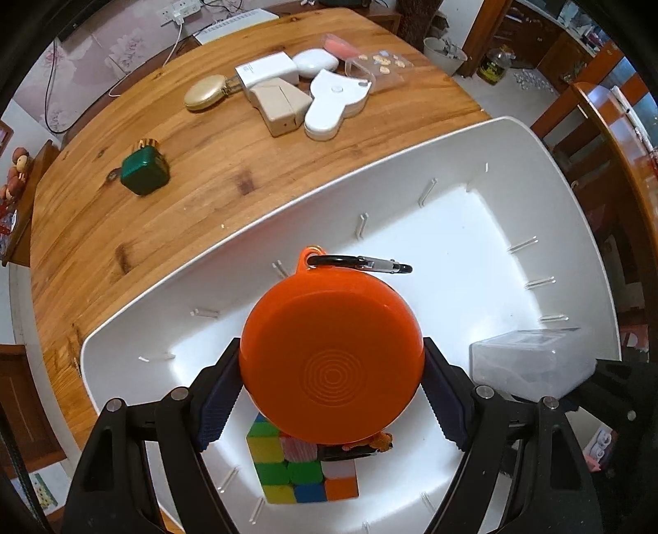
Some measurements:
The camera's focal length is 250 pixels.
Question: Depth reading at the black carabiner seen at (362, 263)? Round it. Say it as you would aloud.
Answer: Four inches.

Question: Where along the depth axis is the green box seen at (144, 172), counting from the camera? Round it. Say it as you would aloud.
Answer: Six inches.

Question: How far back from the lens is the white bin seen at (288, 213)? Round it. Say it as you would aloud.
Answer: Four inches.

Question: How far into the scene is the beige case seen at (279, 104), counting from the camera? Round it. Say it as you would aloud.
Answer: Seven inches.

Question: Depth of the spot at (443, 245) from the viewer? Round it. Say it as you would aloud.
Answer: Seven inches.

